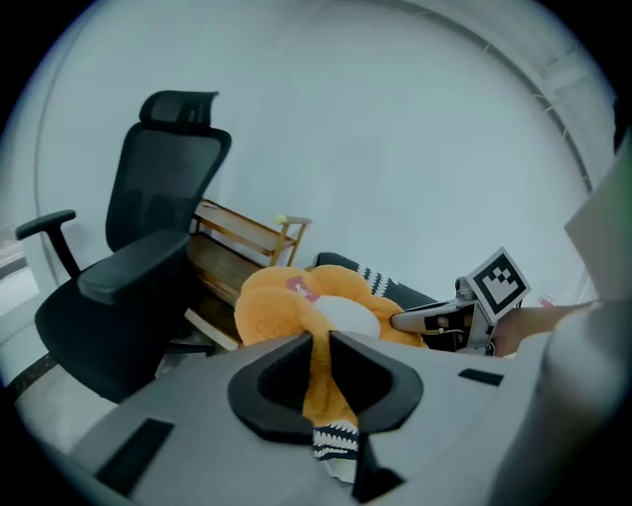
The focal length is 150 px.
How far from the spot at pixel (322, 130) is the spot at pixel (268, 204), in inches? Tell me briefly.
~18.9 in

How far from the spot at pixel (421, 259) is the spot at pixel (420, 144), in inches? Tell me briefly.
~23.0 in

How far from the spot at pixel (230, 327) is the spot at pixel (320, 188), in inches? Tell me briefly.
~34.3 in

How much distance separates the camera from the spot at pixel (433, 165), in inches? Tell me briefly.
It's about 22.0 in away.

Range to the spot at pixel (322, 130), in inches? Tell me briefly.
Roughly 24.5 in.

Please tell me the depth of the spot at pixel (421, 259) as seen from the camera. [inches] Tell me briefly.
Maybe 27.2 in.

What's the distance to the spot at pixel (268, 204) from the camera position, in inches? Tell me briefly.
Depth: 30.7 in.

